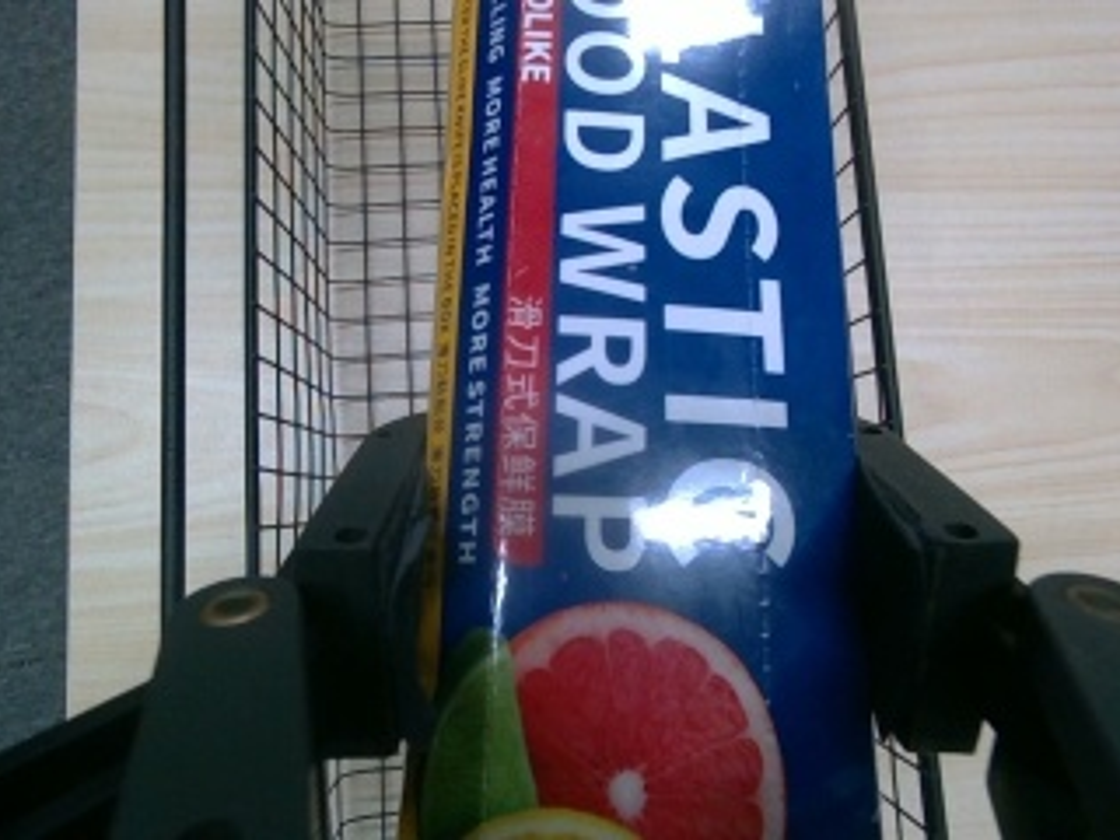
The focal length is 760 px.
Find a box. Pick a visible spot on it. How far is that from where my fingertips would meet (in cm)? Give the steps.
Where the fingertips would meet: at (614, 470), depth ≈ 11.4 cm
Box: at (645, 663), depth ≈ 7.7 cm
Ahead = object depth - fingertip depth = 7.7 - 11.4 = -3.7 cm
Right of the fingertips ≈ 0.0 cm
Down from the fingertips ≈ 1.7 cm
Distance = √(ahead² + right² + down²) = √((-3.7)² + 0.0² + 1.7²) = 4.1 cm
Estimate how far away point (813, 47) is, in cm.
9.7
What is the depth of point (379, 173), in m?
0.257
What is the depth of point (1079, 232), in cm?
26.8
